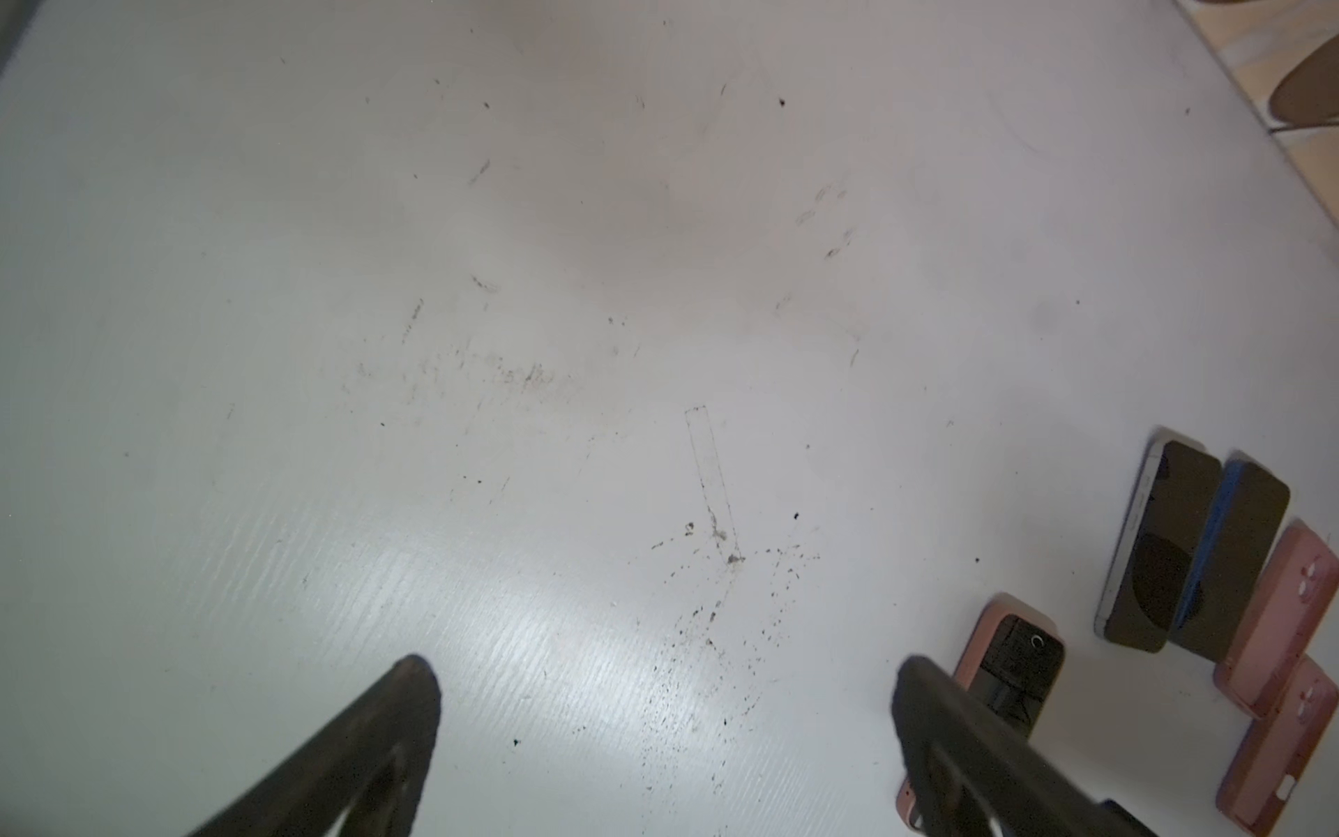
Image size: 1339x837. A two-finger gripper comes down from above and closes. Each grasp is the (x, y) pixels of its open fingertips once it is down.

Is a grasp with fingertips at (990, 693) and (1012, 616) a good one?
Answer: No

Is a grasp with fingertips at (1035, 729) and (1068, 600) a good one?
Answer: No

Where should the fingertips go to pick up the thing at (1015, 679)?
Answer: [[980, 723], [1041, 601]]

